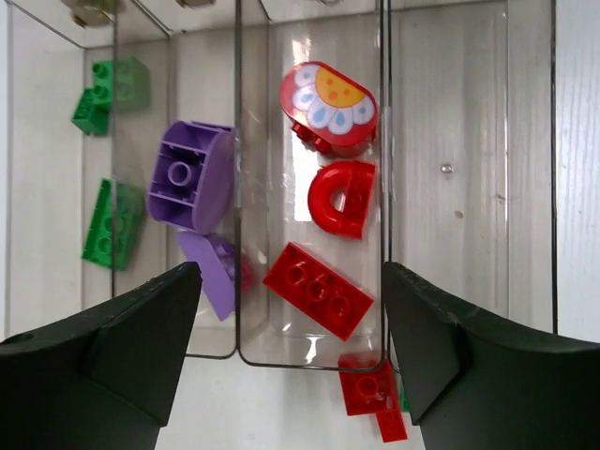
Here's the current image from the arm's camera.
From the green brick located at 90,119 to the thin red lego located at 301,278: what is the 3D move in camera-relative left/right, up/down and forward/back? Give it in centimeters. A rough figure will do. Answer: Right by 16 cm, down by 11 cm and back by 4 cm
Based on the photo, is the thin red lego located at 301,278 narrow enough to grip with fingers that open to 7 cm? Answer: Yes
